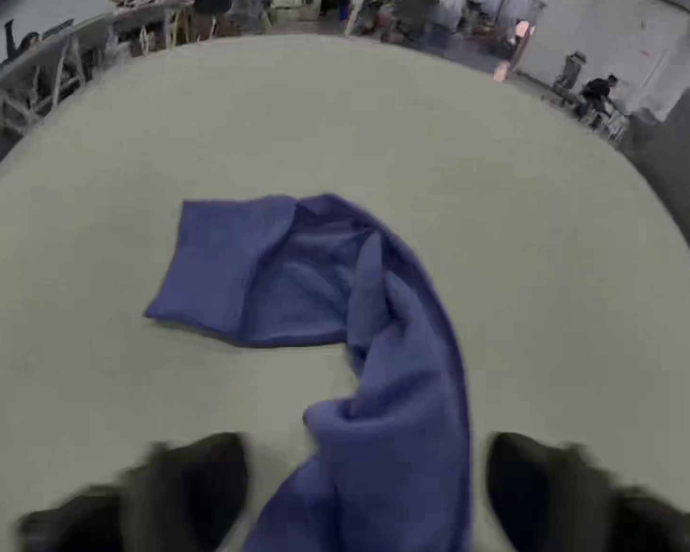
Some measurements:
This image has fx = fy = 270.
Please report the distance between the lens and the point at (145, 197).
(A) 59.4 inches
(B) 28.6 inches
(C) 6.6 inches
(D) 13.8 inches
(C)

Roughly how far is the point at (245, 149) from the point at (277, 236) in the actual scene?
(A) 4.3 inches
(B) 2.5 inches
(A)

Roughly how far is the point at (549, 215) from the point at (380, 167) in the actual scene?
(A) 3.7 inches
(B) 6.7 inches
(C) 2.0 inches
(B)

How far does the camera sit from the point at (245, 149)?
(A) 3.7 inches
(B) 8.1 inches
(B)

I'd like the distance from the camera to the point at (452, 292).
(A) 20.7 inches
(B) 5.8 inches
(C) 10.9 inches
(B)

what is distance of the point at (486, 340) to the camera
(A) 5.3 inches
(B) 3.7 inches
(A)

